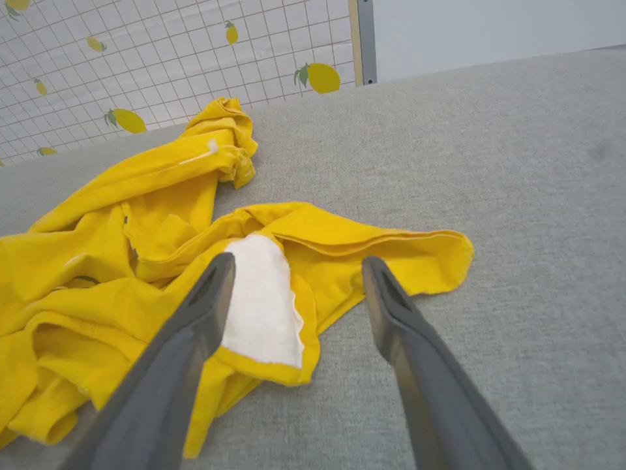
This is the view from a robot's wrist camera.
i need the depth for the point at (443,326)
[A] 483mm
[B] 843mm
[C] 277mm
[D] 159mm
D
Q: distance between the point at (38,426) and the point at (320,168)?
[A] 126mm
[B] 230mm
[C] 69mm
[D] 421mm
B
distance from the lemon-patterned tiled wall located at (130,59) to the garment located at (130,261)?
[A] 412mm
[B] 846mm
B
what is distance of the point at (106,96) to the camera
[A] 855mm
[B] 2166mm
[C] 1361mm
A
